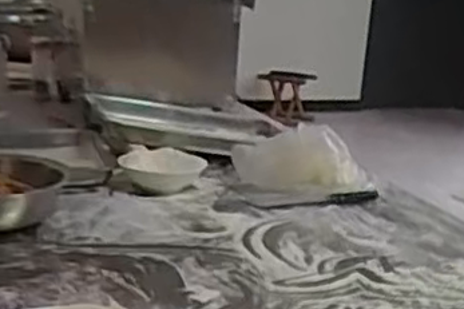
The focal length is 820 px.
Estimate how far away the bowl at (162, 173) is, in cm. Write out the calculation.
Opposite edges: (117, 162), (207, 166)
Real size: about 16.2 cm
Apparent size = sqrt((207 - 117)^2 + (166 - 162)^2) = 90 px
Depth = focal length * real size / apparent size = 820 * 16.2 / 90 = 147.6 cm
